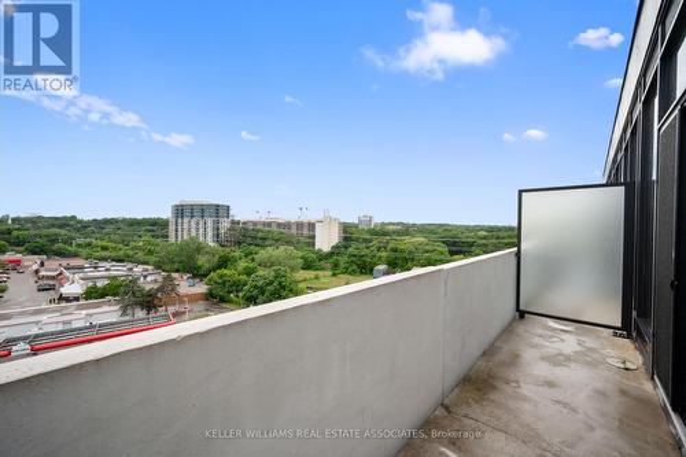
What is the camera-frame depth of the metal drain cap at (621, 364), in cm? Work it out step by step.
Edge pixels: (606, 358), (638, 368)
True size parallel to the image plane ≈ 31.5 cm
Apparent size = √((638 - 606)² + (368 - 358)²) = 34 px
Focal length ≈ 280 px
Depth = focal length · true size / apparent size = 280 · 31.5 / 34 = 259.4 cm
